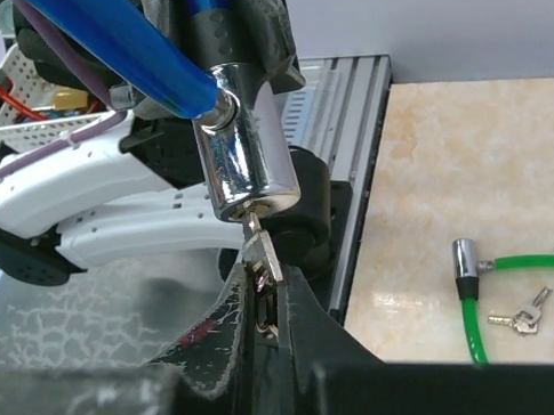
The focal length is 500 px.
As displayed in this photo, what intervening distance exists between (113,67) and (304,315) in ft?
0.207

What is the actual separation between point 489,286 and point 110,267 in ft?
1.426

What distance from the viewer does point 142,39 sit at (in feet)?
0.315

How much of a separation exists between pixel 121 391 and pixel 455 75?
69.9cm

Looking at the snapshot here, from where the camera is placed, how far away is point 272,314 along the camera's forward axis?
0.108 meters

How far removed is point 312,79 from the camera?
0.683 metres

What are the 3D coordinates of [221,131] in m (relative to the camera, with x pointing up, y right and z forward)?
(0.020, -0.015, 0.133)

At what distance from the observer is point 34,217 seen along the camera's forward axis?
0.429m

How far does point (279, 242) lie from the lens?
1.380ft

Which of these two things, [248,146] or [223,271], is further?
[223,271]

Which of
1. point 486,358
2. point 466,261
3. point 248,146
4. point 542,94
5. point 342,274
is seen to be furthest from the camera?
point 542,94

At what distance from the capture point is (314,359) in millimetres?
78

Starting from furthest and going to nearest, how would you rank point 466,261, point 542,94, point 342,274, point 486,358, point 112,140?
point 542,94
point 342,274
point 466,261
point 486,358
point 112,140

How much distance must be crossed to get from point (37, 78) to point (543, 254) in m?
0.814

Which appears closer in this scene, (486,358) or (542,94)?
(486,358)

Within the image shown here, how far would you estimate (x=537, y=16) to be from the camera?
1.817 ft

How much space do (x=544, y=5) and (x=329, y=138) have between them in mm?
282

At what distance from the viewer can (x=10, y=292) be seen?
2.116 feet

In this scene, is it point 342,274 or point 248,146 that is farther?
point 342,274

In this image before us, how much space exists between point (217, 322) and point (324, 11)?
23.64 inches

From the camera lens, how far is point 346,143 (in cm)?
60.6

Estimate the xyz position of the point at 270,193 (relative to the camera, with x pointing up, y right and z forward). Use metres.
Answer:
(0.004, -0.002, 0.131)

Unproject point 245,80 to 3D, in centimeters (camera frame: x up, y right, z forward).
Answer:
(3.4, -0.9, 13.4)
